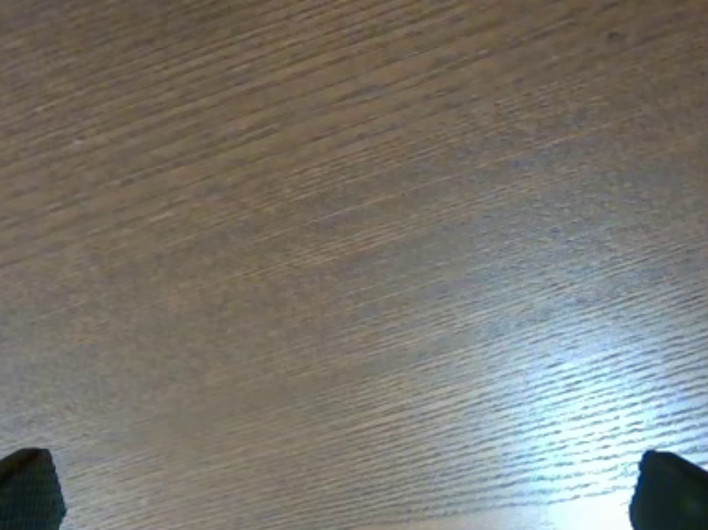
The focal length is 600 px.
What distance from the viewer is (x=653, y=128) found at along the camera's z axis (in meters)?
0.205

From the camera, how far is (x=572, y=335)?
227mm

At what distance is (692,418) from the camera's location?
239mm

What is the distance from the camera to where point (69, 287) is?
0.704 feet

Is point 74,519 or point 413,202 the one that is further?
point 74,519

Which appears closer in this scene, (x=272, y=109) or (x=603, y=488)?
(x=272, y=109)

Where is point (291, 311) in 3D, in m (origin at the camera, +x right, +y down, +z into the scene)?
(-0.023, 0.017, 0.220)

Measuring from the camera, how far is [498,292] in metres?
0.221

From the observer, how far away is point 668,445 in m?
0.242

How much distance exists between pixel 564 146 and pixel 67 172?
171 millimetres

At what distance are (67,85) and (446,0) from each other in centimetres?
12.7

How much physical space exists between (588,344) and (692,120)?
0.087 meters

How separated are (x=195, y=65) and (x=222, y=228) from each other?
55mm

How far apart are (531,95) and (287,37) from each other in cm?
8.3

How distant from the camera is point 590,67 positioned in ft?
0.652

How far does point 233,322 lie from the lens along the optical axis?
221mm

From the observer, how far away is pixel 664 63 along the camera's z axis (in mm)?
199

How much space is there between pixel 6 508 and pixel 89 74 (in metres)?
0.154

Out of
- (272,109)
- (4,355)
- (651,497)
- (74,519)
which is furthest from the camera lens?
(74,519)

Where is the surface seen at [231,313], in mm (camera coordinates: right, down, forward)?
(-45, 18, 220)

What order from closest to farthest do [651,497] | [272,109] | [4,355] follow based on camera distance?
1. [651,497]
2. [272,109]
3. [4,355]

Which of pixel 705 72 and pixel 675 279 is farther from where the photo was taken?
pixel 675 279

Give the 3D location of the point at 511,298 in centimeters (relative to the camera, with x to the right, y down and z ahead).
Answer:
(5.7, 1.2, 22.1)
